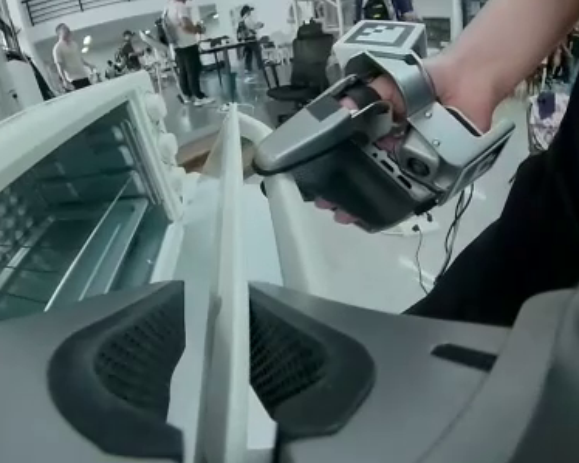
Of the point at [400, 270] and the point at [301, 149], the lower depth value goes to the point at [301, 149].
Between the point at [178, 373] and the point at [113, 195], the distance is 271 millimeters.
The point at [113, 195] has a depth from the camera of 295 millimeters.
